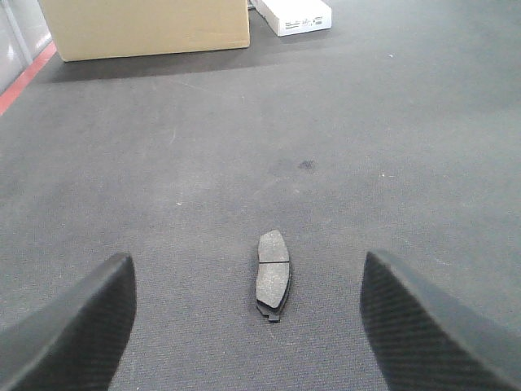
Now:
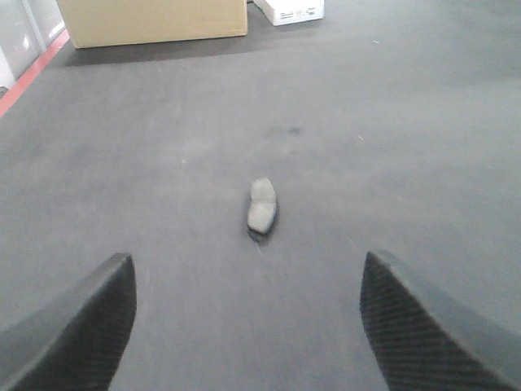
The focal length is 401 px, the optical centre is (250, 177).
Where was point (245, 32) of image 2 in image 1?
[247, 44]
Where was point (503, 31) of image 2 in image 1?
out of view
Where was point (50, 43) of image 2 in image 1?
[37, 55]
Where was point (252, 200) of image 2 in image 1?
[261, 262]
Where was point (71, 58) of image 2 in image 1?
[58, 72]
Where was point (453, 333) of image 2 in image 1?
on the gripper
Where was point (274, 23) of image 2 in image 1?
[279, 33]
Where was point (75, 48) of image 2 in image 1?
[62, 61]
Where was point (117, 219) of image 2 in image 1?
hidden
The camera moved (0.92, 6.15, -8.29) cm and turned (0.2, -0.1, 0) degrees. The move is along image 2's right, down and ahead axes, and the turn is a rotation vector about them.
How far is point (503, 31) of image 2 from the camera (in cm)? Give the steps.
Match in image 1: out of view, so can't triangulate
Depth ≈ 92.6 cm
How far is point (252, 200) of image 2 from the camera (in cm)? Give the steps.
Match in image 1: (261, 262)
Lens distortion: small
Corrected for the turn = (261, 262) rotated by (-0.2, 0.1, 0) degrees = (262, 263)
Disparity in y = 263 − 200 = 63 px
Pixels from centre = 263 − 177 = 86 px
Depth = (focal length × move down − pixels from centre × move ahead) ÷ disparity = (401 × 6.15 − 86 × (-8.29)) ÷ 63 = (2466.15 − (-712.94)) ÷ 63 = 3179.09 ÷ 63 = 50.5 cm
